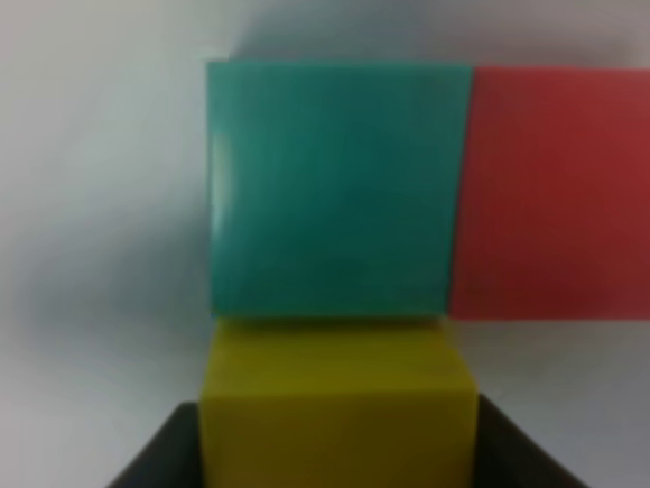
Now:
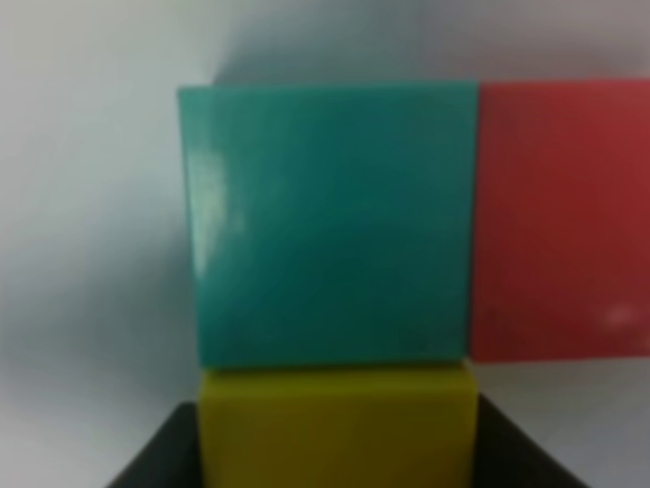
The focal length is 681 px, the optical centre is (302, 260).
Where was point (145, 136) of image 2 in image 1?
[159, 87]
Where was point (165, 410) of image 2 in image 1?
[178, 346]
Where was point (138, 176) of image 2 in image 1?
[153, 125]
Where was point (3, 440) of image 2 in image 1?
[27, 375]
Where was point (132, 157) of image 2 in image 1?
[148, 107]
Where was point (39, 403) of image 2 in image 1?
[61, 340]
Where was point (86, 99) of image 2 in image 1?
[105, 52]
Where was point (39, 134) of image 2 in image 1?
[61, 85]
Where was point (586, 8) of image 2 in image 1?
out of view
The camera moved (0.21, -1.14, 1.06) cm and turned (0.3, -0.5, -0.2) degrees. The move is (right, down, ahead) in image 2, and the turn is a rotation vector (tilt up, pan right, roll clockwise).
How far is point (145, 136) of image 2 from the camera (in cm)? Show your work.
In image 1: (159, 87)
Lens distortion: small
With the camera's turn undone = (159, 87) rotated by (-0.3, 0.5, 0.2) degrees = (166, 91)
Shift in y = 91 - 136 = -45 px
Pixels from centre = 91 - 260 = -169 px
Depth = (focal length * move down - pixels from centre * move ahead) / shift = (681 * (-1.14) - (-169) * 1.06) / (-45) = (-776.34 - (-179.14)) / (-45) = -597.2 / (-45) = 13.3 cm
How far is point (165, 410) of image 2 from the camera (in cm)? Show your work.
In image 1: (178, 346)
Lens distortion: small
With the camera's turn undone = (178, 346) rotated by (-0.3, 0.5, 0.2) degrees = (184, 349)
Shift in y = 349 - 410 = -61 px
Pixels from centre = 349 - 260 = 89 px
Depth = (focal length * move down - pixels from centre * move ahead) / shift = (681 * (-1.14) - 89 * 1.06) / (-61) = (-776.34 - 94.34) / (-61) = -870.68 / (-61) = 14.3 cm
